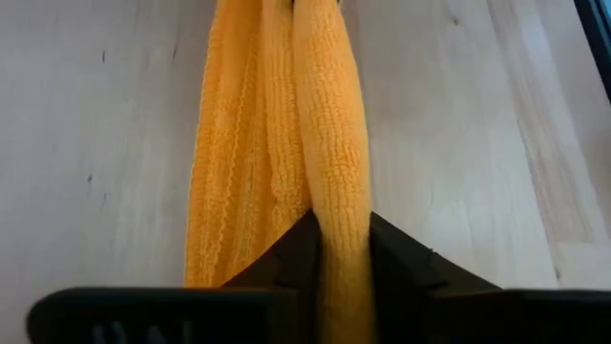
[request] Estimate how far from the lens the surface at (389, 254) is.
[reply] It's 7.4 cm away.
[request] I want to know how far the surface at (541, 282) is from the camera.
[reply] 14.2 cm or so.
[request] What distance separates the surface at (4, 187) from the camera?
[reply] It's 10.2 cm away.
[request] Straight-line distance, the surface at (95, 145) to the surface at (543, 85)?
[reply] Approximately 23.2 cm.
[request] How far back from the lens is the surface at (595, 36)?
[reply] 20.8 cm.
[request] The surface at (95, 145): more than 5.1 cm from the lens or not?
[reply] Yep.
